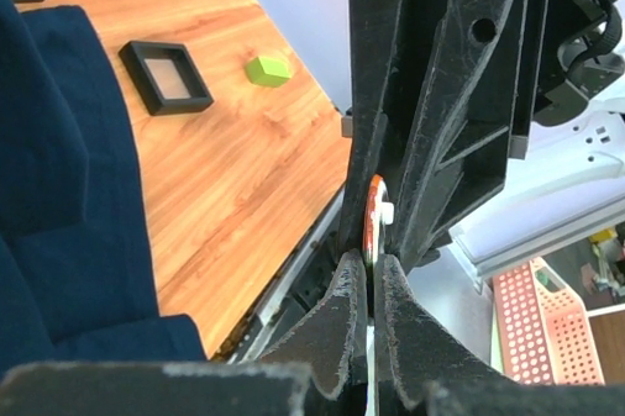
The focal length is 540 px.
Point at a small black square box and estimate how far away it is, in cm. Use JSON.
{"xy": [158, 63], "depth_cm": 52.8}
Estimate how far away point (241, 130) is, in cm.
58.9
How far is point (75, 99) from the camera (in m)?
0.428
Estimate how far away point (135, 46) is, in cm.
49.4
